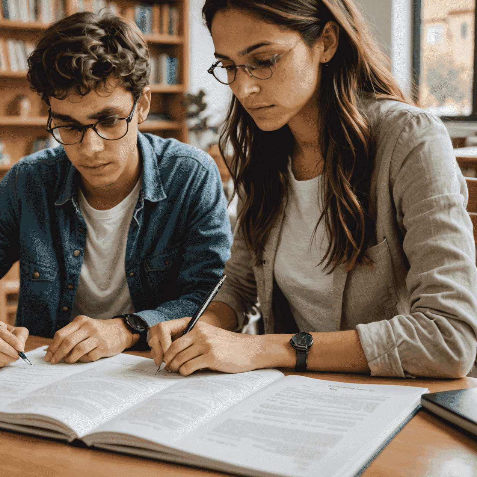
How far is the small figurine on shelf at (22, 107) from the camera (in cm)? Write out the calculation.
Endpoints: (21, 94), (25, 117)
Real size ≈ 17.6 cm
Apparent size = √((25 - 21)² + (117 - 94)²) = 23 px
Focal length ≈ 590 px
Distance = focal length · real size / apparent size = 590 · 17.6 / 23 = 451.5 cm
